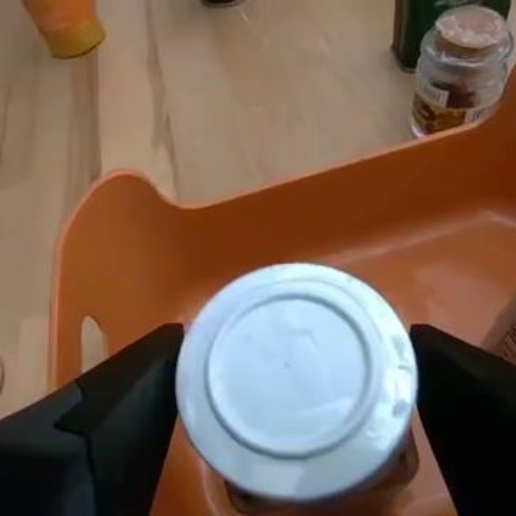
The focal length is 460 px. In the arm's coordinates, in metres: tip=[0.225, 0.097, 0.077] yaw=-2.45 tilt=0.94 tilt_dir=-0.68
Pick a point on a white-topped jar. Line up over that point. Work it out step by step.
White-topped jar: at (295, 380)
Going straight down, the gripper lands at: (296, 339)
Offset right in the image: about 0.004 m
Offset up in the image: about -0.017 m
Image right, in the arm's axes = (cos(yaw), sin(yaw)) = (cos(-2.45), sin(-2.45)) = (-0.770, -0.638)
Image up, in the arm's axes = (-sin(yaw), cos(yaw)) = (0.638, -0.770)
Move = offset right * image right + offset up * image up = 0.004 * (-0.770, -0.638) + (-0.017) * (0.638, -0.770) = (-0.014, 0.011) m
New position = tip + move = (0.225, 0.097) + (-0.014, 0.011) = (0.211, 0.108) m
Distance to move = sqrt((-0.014)^2 + 0.011^2) = 0.018 m
Already lined up (within 0.02 m)? 0.018 < 0.02, so yes
